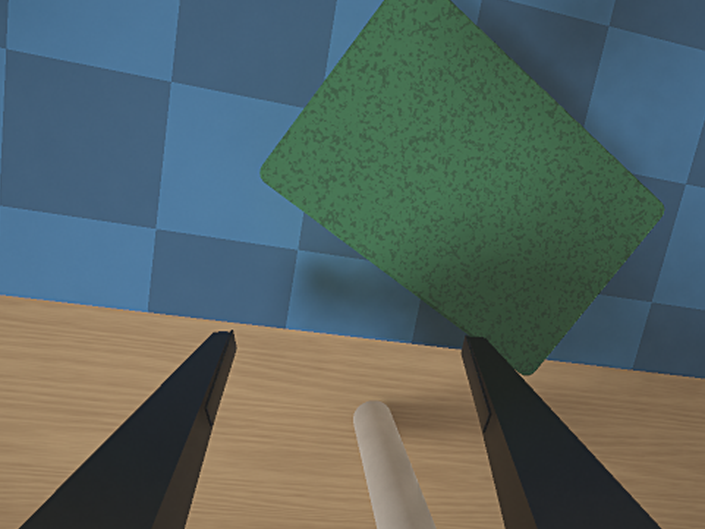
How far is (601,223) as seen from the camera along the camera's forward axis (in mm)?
128

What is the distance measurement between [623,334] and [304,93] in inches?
6.72

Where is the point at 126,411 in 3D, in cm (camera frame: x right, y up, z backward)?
(-48.4, -31.2, -87.5)

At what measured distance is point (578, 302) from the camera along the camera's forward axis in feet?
0.435

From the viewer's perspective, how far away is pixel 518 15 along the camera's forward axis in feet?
0.480

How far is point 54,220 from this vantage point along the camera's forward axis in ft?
0.462

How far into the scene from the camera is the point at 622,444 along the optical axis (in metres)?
1.066

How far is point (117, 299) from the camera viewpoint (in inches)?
5.89

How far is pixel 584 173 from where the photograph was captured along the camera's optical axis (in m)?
0.123

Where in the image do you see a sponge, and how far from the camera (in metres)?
(462,178), 0.119 metres

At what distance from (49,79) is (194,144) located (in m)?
0.050

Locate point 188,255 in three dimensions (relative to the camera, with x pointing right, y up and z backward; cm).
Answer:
(-6.1, 0.4, -14.9)

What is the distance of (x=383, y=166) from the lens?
115mm

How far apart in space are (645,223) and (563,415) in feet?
3.490

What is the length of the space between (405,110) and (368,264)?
65mm
